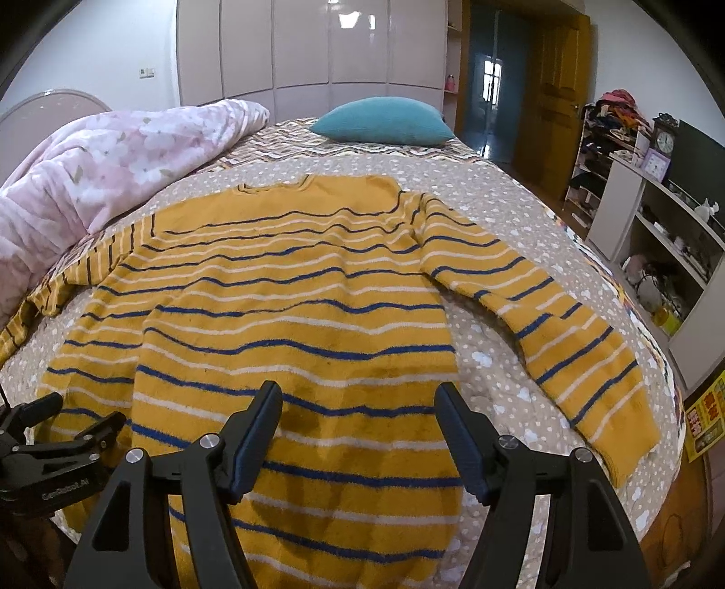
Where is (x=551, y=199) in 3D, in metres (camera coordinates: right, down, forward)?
(1.778, -1.029, 1.941)

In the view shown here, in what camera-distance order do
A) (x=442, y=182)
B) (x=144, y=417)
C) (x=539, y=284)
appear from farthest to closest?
(x=442, y=182)
(x=539, y=284)
(x=144, y=417)

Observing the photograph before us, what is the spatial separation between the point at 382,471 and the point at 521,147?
3.38 m

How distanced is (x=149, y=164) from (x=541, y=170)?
297.4 centimetres

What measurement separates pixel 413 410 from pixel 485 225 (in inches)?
11.14

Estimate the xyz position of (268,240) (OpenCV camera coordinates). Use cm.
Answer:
(-9.7, -7.8, 28.5)

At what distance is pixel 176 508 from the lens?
3.56 inches

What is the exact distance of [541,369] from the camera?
16.2 cm

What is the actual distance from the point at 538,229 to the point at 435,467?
36.9 centimetres

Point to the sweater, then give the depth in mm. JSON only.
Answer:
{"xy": [290, 313], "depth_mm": 193}

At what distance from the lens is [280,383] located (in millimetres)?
148

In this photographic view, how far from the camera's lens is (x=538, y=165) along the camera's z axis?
6.784ft

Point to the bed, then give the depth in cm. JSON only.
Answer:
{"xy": [512, 213], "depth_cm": 36.8}

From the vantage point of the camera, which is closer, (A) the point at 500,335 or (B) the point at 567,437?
(B) the point at 567,437

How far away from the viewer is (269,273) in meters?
0.24

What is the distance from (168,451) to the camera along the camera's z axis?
10.5cm

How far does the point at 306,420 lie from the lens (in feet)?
0.46

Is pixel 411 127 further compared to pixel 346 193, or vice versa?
pixel 411 127

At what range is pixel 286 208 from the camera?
13.18 inches
